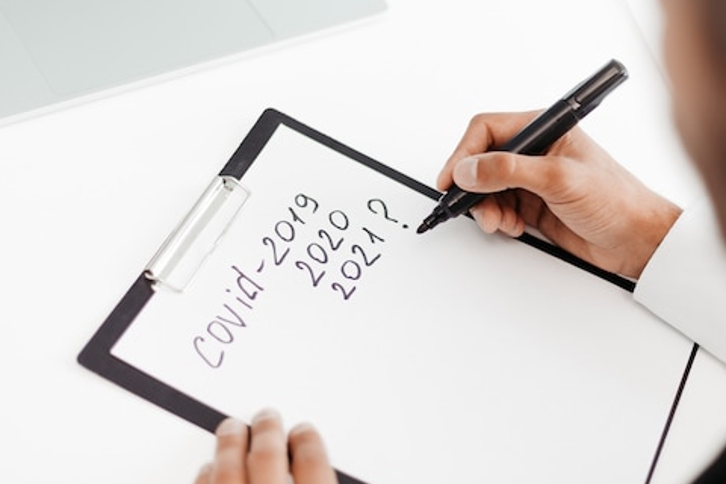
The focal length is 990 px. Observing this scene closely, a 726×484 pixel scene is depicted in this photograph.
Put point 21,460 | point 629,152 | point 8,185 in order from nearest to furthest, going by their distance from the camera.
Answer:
point 21,460
point 8,185
point 629,152

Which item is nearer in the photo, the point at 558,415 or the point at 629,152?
the point at 558,415

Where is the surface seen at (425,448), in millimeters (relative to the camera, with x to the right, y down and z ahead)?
(38, 123, 591)

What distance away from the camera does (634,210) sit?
702 mm

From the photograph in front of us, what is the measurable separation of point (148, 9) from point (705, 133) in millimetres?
497

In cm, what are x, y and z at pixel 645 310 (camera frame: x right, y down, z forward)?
(20, 5, 69)

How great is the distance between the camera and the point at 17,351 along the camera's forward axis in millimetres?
583

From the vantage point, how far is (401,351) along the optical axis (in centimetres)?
62

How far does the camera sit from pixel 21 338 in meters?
0.59

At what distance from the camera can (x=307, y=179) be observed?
2.27 ft

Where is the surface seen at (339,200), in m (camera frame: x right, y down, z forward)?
(-0.02, -0.03, 0.69)

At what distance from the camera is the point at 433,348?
0.63 metres

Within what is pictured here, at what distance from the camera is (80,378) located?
1.90 feet

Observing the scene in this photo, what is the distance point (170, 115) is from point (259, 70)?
81 mm

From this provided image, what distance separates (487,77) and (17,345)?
0.42m

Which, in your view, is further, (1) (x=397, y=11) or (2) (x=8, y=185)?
(1) (x=397, y=11)

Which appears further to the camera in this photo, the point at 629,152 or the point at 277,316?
the point at 629,152

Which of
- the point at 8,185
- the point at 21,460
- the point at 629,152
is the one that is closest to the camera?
the point at 21,460

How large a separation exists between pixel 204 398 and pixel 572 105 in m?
0.31

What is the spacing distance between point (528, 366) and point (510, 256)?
90 millimetres

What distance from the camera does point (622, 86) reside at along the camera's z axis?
83 centimetres

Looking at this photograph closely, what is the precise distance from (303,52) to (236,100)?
3.0 inches

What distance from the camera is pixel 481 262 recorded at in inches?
26.9
